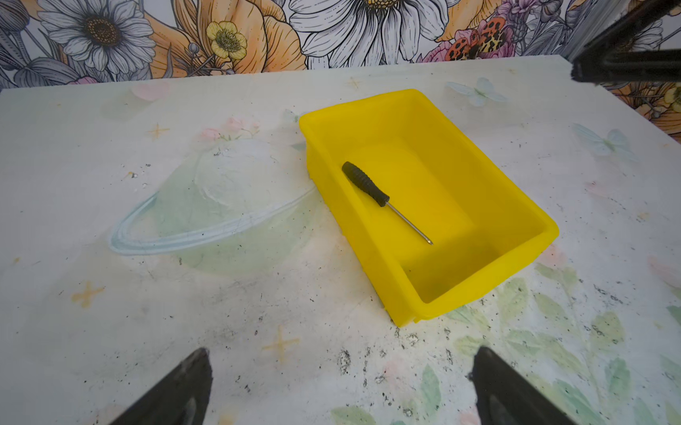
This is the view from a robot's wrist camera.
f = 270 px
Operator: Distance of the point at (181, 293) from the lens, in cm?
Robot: around 26.3 centimetres
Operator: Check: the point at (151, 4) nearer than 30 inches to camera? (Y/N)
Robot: Y
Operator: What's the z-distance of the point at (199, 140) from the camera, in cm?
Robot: around 38.1 centimetres
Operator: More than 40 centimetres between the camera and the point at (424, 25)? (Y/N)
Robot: Y
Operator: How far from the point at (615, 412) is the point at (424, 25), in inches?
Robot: around 23.5 inches
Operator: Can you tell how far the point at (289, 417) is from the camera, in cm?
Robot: around 21.6 centimetres
